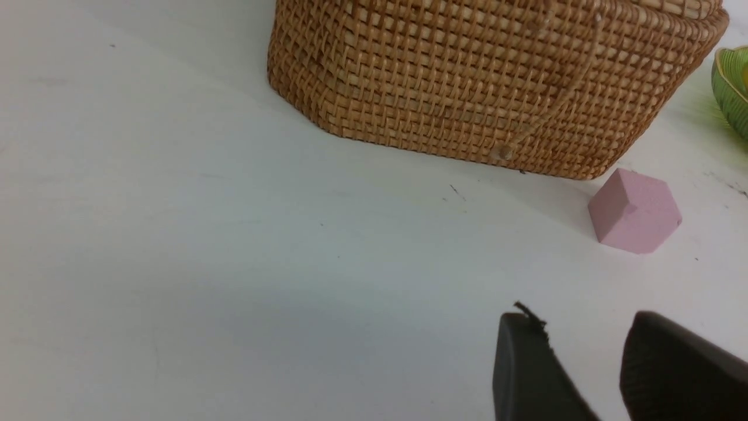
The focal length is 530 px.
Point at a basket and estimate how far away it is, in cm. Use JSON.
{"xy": [479, 82], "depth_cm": 30.2}
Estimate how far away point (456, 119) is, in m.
0.320
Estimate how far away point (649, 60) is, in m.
0.302
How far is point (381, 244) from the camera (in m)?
0.274
